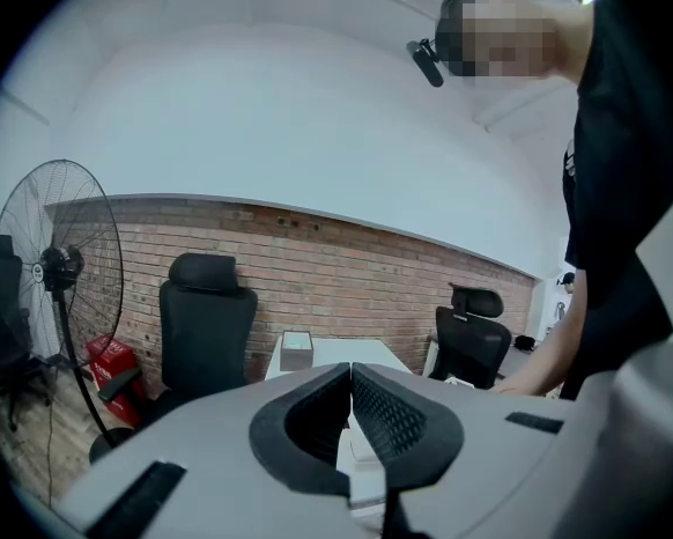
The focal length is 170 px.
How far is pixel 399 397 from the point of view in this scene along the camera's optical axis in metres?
0.062

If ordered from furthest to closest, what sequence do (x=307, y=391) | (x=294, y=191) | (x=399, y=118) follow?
(x=399, y=118) → (x=294, y=191) → (x=307, y=391)

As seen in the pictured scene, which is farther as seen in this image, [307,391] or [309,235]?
[309,235]

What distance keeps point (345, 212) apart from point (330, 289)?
0.441 meters

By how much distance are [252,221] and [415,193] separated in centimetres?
97.1

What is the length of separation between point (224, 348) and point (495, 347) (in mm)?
1286

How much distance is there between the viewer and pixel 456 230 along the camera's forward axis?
1.052 metres

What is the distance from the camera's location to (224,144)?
72.8 centimetres

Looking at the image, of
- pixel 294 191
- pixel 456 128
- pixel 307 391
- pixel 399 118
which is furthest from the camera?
pixel 456 128

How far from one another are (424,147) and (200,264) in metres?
1.508

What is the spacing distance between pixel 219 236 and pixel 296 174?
0.536m

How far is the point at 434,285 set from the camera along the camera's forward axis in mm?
1168

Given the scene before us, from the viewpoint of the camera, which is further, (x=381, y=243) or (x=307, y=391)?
(x=381, y=243)

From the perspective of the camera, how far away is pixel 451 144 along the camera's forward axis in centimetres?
103.4

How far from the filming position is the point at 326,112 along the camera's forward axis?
83.3 cm

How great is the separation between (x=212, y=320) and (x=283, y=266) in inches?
18.04

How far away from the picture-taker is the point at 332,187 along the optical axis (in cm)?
86.4

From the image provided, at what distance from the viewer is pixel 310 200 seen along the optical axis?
84.3 centimetres

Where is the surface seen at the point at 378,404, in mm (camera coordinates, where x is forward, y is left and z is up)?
(72, -20, -67)

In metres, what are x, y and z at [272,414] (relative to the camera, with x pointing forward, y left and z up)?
(0.052, 0.025, -0.054)

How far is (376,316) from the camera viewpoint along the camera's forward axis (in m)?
1.072

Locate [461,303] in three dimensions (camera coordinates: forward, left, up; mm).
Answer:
(786, -664, -180)

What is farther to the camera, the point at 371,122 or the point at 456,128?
the point at 456,128
